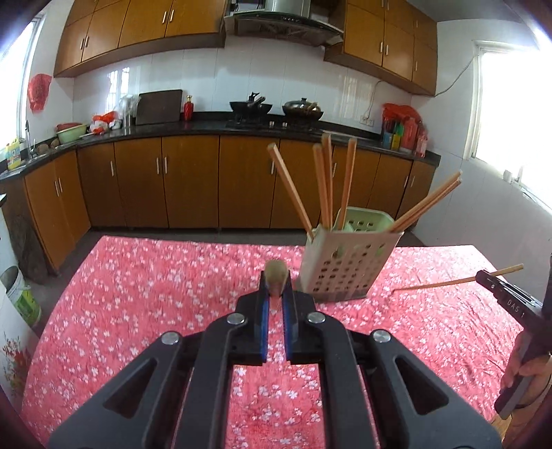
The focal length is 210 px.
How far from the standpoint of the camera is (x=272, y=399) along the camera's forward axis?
185 millimetres

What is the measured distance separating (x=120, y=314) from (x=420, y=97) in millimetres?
2735

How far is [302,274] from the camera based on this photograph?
0.33m

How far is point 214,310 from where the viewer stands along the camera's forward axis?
0.951 ft

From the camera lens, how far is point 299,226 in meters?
1.67

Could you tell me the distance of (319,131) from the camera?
5.016 ft

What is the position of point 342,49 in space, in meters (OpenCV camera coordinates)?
(0.519, -1.347, 1.148)

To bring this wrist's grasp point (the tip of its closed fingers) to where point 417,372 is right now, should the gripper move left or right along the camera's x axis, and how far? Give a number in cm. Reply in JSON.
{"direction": "right", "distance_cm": 4.6}

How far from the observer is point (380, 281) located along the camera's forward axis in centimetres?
38.5

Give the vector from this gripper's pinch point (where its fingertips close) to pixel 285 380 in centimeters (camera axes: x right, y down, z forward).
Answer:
(1.3, 15.4, 7.8)

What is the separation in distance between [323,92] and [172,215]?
1.67 m

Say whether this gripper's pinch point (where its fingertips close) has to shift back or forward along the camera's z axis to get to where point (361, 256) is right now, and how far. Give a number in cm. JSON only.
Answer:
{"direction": "forward", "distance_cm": 15.1}

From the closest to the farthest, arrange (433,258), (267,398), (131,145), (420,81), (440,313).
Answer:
(267,398) < (440,313) < (433,258) < (131,145) < (420,81)

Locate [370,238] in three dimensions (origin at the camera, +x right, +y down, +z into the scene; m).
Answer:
(0.127, 0.017, 0.263)

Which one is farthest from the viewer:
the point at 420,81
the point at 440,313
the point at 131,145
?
the point at 420,81

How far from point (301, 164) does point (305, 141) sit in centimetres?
16.4

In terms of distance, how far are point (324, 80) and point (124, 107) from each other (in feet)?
5.90

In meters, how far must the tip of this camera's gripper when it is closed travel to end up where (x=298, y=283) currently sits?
0.22

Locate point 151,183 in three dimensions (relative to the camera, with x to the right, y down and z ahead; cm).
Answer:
(-83.8, -28.6, 125.1)

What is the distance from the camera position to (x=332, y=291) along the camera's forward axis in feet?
1.05

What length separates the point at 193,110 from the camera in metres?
1.53

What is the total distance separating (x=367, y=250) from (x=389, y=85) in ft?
7.56

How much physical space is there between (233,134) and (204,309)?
115.6 centimetres

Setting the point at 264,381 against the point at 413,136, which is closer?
the point at 264,381

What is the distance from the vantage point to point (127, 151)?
3.582ft

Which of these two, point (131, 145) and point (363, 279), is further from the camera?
point (131, 145)
